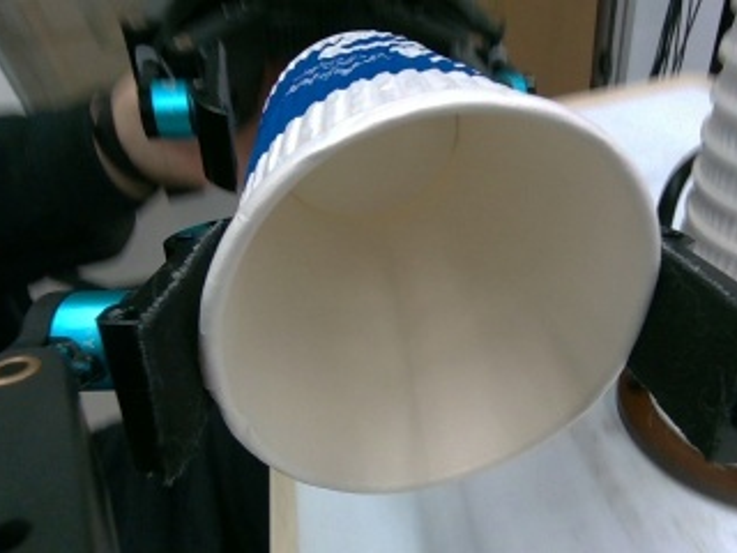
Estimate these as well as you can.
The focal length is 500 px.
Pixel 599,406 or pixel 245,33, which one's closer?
Pixel 245,33.
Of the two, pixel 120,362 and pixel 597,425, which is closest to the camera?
Pixel 120,362.
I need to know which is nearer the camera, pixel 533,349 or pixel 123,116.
Pixel 533,349.
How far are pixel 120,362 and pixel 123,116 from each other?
0.237 m.
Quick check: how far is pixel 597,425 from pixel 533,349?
0.170 m.
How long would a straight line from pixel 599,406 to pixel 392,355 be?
0.182 m.
